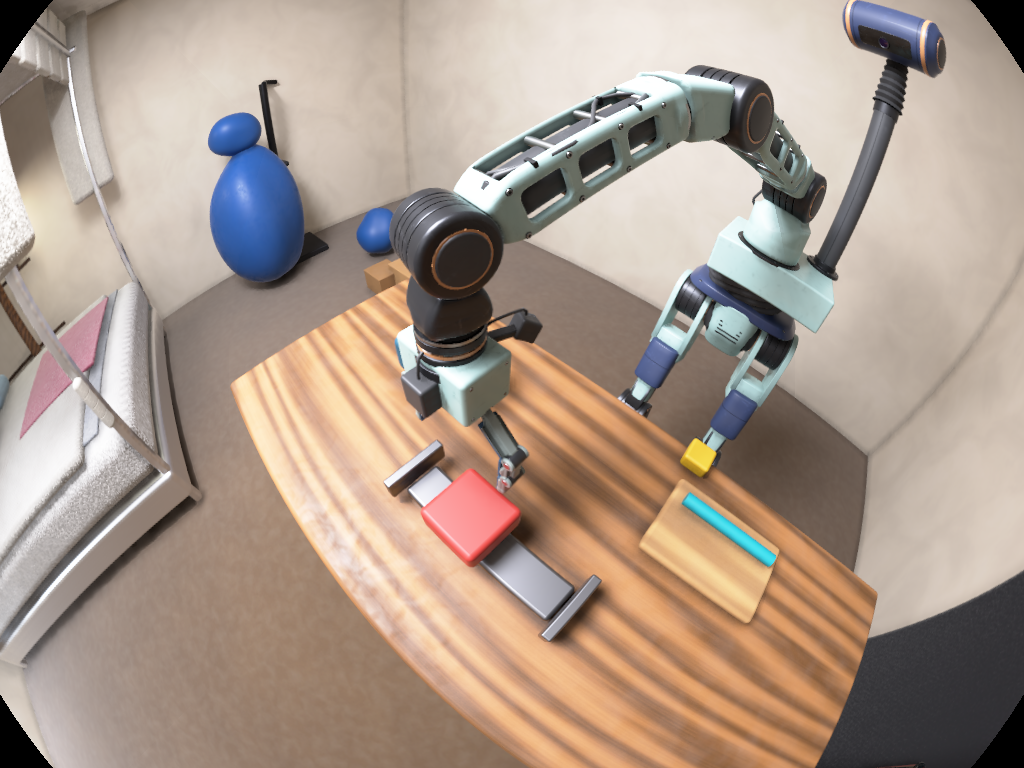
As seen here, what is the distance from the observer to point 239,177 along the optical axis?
1457 mm

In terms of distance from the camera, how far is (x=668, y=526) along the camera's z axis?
1.482 feet

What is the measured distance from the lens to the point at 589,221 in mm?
2175

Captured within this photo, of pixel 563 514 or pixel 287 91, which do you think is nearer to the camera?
pixel 563 514

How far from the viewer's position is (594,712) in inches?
11.99

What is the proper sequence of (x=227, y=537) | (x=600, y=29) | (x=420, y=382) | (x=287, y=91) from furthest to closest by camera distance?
(x=287, y=91) → (x=600, y=29) → (x=227, y=537) → (x=420, y=382)

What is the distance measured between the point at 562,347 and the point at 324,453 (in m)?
1.50

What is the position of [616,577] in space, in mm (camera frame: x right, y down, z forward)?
(142, 263, 429)

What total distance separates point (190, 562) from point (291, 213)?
207.8 cm

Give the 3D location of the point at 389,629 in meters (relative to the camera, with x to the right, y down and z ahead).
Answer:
(-0.155, 0.311, 0.366)

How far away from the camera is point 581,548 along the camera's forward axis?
0.46 meters

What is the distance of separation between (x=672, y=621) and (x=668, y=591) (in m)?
0.04

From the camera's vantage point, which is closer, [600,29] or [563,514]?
[563,514]

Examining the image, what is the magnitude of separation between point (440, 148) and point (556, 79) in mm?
1354

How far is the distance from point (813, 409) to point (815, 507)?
0.70m

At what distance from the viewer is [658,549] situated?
0.43 meters

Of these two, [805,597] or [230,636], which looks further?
[230,636]

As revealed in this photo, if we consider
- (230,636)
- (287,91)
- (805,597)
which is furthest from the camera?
(287,91)

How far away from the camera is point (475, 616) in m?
0.39

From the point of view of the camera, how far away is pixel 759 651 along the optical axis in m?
0.33

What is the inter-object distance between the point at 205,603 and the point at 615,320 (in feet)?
8.23

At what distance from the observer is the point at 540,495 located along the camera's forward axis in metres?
0.51

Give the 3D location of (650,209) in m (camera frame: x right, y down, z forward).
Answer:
(0.809, -1.019, 1.832)
